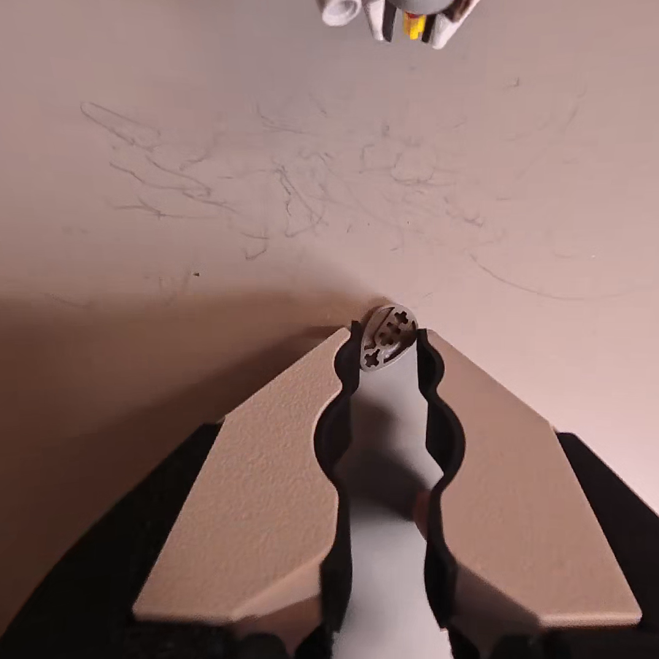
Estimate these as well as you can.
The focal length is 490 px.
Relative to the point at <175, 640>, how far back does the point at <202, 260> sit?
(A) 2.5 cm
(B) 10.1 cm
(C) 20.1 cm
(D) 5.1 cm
(B)
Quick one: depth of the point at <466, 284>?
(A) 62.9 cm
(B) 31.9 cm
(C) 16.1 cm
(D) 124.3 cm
(C)
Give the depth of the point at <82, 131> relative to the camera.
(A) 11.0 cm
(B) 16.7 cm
(B)
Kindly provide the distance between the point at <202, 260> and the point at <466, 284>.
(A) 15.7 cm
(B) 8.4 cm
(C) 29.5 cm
(B)
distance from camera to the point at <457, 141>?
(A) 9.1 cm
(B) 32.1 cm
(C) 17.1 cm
(C)
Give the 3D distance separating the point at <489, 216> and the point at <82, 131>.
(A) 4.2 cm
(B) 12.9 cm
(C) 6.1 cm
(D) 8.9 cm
(B)
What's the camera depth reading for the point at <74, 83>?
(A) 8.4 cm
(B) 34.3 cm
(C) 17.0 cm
(C)
